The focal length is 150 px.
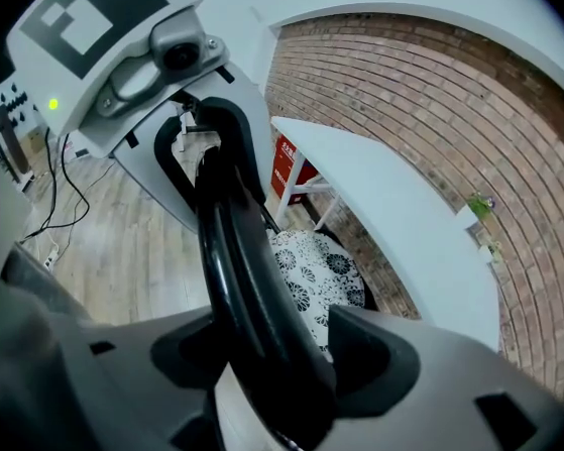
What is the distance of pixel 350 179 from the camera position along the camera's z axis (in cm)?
24.8

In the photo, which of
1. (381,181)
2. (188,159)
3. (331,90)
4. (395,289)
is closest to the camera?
(381,181)

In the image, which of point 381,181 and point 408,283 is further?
point 381,181

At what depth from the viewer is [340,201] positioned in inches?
37.88

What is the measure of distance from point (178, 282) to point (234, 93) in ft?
2.914

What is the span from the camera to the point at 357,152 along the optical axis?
0.364 meters

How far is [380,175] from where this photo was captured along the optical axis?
1.035 feet

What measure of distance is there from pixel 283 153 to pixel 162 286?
1.172 meters

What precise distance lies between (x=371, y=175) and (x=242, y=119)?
0.298m

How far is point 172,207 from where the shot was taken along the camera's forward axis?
10.5cm

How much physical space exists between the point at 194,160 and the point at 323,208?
129.6 cm

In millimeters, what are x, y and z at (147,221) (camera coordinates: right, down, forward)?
(-909, -31, 834)

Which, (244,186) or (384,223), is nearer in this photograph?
(244,186)

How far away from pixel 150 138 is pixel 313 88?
1326 mm

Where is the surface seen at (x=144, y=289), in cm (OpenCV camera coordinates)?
(-72.7, 33.4, 60.6)

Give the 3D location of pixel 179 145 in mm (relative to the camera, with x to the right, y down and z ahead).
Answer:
(-1080, -846, 1321)

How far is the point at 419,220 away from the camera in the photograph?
0.242 m

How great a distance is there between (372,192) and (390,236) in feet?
0.319

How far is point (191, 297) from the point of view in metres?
0.670

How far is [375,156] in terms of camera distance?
40.4 centimetres

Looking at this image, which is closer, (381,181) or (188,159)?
(381,181)

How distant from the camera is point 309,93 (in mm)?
959

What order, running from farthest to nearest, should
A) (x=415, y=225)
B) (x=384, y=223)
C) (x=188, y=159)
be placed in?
(x=188, y=159)
(x=415, y=225)
(x=384, y=223)
